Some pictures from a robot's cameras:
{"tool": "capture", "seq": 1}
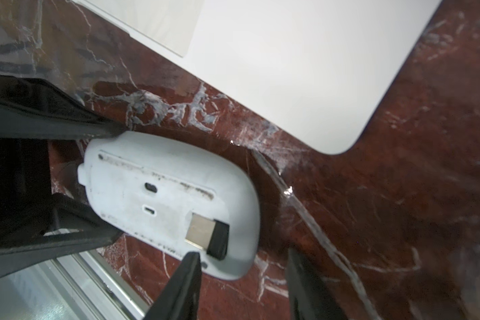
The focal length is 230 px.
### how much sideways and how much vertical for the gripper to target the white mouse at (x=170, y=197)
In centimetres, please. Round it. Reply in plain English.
Move the gripper 4 cm to the left and 2 cm up.

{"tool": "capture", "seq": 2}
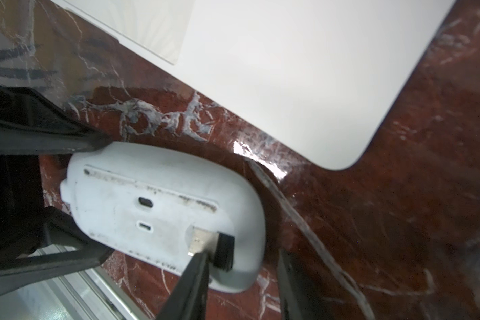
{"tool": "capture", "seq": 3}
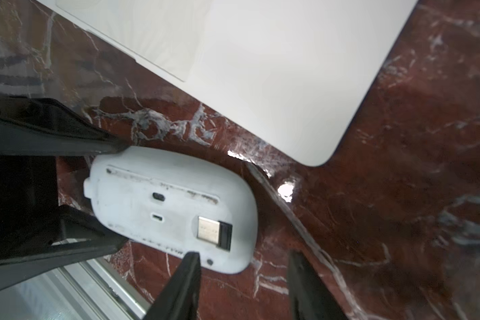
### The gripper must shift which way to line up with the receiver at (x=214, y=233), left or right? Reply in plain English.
Looks like left.

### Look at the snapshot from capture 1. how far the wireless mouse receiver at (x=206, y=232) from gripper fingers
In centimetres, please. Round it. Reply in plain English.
2 cm.

